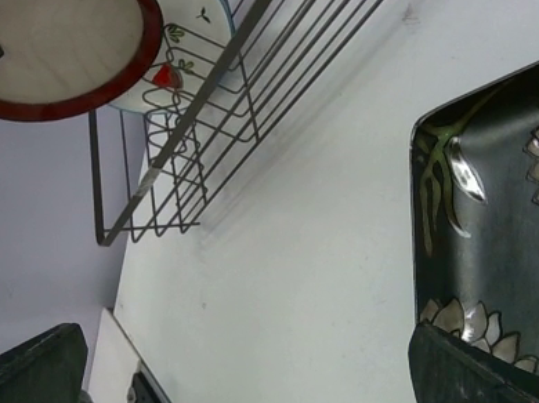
What's the fingertip-to-target distance if the target is the red-brown-rimmed plate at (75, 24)? I need it in metres. No need to be exact.
Answer:
0.43m
